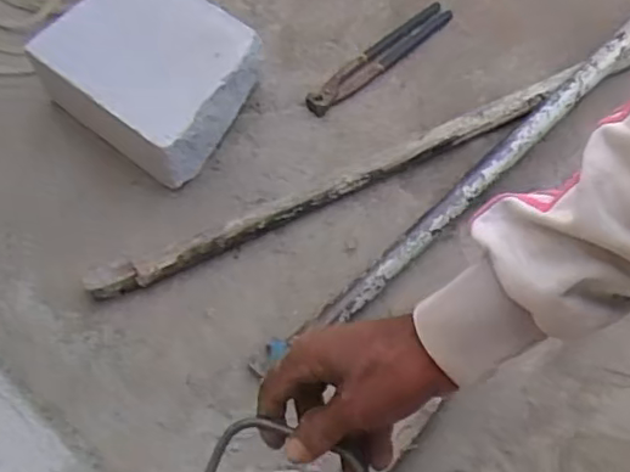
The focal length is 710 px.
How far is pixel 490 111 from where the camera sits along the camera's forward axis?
2.891 ft

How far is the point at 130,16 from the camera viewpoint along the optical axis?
2.770ft

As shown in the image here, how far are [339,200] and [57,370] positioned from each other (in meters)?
0.375

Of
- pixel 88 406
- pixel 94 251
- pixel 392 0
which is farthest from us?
pixel 392 0

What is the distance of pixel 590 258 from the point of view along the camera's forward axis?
0.360m

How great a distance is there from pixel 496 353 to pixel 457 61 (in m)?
0.653

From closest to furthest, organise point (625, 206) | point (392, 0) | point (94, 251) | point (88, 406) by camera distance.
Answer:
point (625, 206) → point (88, 406) → point (94, 251) → point (392, 0)

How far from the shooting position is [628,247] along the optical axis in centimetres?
35.3

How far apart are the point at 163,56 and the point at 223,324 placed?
0.321m

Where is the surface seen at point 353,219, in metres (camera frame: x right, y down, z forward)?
(0.046, -0.020, 0.851)

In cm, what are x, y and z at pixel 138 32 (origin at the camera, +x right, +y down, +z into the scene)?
(-21.0, -24.2, 83.2)

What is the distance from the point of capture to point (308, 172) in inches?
34.80

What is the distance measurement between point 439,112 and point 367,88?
0.332 ft

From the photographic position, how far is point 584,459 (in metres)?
0.762

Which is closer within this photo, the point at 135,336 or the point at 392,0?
the point at 135,336

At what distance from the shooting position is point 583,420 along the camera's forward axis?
78.1 centimetres

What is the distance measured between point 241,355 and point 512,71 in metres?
0.537

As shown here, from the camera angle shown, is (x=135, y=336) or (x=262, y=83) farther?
(x=262, y=83)

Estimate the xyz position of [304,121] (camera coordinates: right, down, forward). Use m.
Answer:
(-0.013, -0.148, 0.911)

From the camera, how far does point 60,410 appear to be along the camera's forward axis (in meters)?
0.735

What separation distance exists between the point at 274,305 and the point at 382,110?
0.306m

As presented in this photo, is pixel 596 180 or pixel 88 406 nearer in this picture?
pixel 596 180

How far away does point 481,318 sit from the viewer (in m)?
0.383
